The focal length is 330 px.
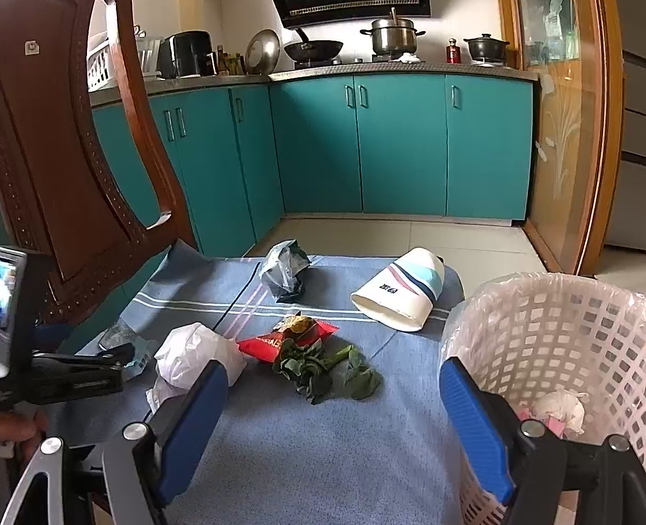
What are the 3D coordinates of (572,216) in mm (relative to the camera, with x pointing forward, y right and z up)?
(924, 881, 177)

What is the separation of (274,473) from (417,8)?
2062 millimetres

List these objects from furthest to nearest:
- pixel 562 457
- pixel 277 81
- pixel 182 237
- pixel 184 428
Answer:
pixel 277 81, pixel 182 237, pixel 184 428, pixel 562 457

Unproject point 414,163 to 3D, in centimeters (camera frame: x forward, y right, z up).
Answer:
(146.3, 42.3, 46.8)

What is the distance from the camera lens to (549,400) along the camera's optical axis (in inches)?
11.59

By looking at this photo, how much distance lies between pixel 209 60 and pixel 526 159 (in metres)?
1.544

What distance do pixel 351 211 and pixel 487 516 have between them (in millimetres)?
1569

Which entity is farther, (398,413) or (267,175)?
(267,175)

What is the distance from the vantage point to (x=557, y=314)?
29.6cm

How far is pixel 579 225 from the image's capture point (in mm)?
865

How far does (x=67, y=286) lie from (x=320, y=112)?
1.400m

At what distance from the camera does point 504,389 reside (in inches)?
13.52

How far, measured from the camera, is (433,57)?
1.563m

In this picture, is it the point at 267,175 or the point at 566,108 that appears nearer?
the point at 566,108

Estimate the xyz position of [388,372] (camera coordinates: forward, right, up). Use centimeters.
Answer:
(27.7, 5.8, -9.7)

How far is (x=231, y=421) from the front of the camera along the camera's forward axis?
0.818 feet

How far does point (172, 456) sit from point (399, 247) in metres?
1.390

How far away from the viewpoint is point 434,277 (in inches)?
12.90

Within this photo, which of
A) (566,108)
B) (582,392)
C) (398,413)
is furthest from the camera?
(566,108)

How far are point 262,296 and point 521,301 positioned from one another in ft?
1.001

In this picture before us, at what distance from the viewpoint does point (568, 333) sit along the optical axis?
297 mm

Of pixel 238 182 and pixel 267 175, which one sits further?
pixel 267 175

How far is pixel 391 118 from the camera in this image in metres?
1.388
